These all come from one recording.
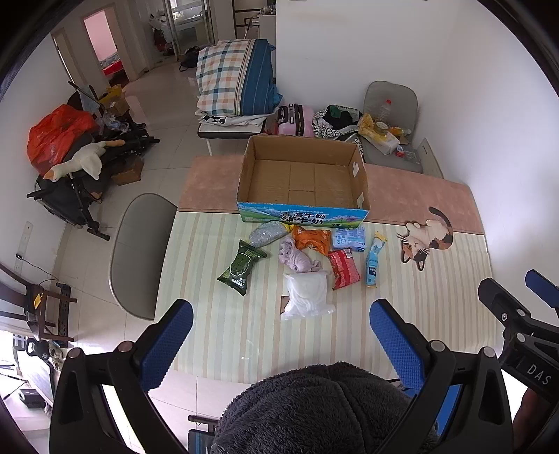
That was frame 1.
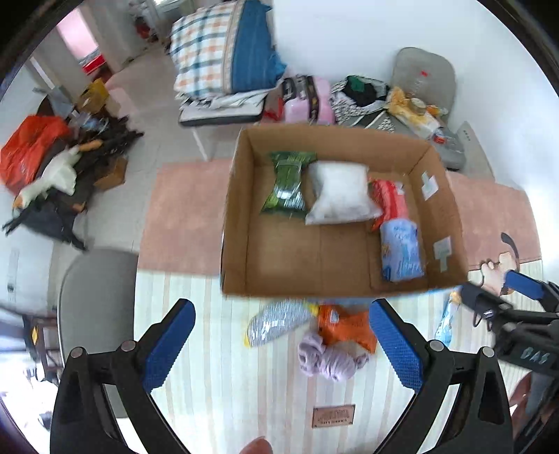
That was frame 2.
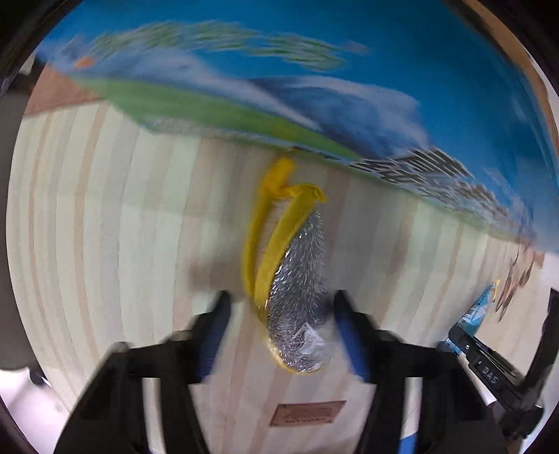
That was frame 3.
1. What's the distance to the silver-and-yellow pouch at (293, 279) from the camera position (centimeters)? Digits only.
11.1
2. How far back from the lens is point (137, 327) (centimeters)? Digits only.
13.1
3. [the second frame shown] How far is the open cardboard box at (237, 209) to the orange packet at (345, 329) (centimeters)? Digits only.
24.1
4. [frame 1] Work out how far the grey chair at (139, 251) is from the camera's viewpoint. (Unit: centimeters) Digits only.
49.4
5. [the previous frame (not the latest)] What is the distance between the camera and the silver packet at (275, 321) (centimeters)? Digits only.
30.2
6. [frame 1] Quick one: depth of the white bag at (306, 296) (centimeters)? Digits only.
47.6
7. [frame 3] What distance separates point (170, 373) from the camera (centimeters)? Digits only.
5.4
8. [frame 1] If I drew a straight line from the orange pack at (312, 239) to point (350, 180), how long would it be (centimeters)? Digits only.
26.9
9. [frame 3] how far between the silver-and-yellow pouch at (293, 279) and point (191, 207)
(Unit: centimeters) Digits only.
7.6
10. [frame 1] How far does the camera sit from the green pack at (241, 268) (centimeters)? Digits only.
51.1
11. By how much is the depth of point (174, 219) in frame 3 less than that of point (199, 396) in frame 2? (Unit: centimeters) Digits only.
16.2
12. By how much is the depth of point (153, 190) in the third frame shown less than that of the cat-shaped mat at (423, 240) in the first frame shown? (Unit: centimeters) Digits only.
47.8
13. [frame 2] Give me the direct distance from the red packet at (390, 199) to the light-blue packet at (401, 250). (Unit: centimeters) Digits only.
9.4
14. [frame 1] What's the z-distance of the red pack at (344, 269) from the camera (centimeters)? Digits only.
52.5
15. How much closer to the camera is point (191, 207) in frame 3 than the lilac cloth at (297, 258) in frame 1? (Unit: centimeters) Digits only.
40.3
